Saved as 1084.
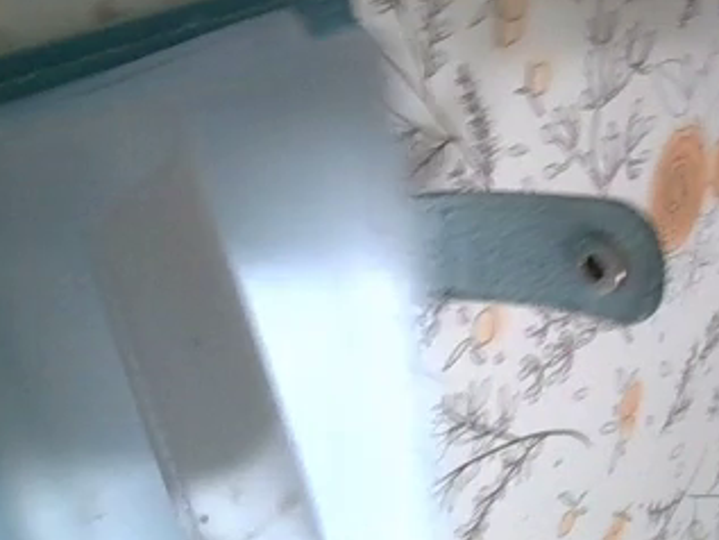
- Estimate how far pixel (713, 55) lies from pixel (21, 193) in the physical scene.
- approximately 8.4 inches
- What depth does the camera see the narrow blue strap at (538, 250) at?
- approximately 5.8 inches
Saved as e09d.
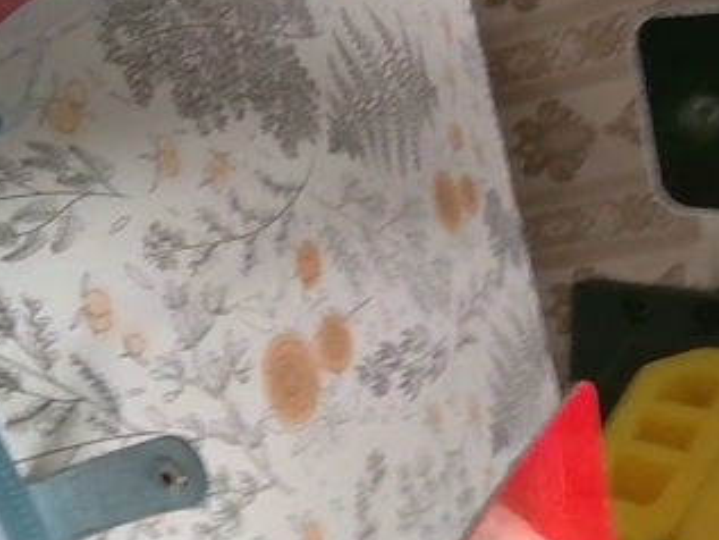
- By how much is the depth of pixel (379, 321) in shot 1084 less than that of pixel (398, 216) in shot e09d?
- 12.7 inches
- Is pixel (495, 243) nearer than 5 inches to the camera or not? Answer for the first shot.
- no
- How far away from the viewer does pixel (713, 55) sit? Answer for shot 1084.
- approximately 9.9 inches
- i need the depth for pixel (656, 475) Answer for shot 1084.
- approximately 11.7 inches
